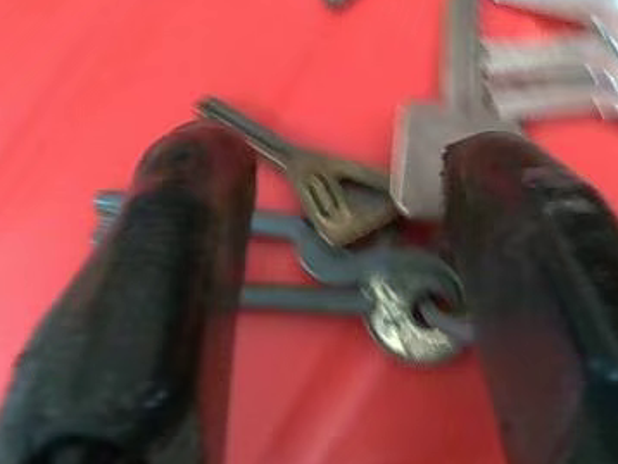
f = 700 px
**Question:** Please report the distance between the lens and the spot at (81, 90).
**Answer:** Maybe 17.1 cm.

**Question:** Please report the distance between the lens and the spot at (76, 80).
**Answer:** Maybe 17.3 cm.

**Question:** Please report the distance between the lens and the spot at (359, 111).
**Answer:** Maybe 13.5 cm.

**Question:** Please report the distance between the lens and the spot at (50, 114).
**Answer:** Maybe 17.4 cm.

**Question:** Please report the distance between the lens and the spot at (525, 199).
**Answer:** Maybe 7.3 cm.

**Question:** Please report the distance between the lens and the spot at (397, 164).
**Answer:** Maybe 12.2 cm.

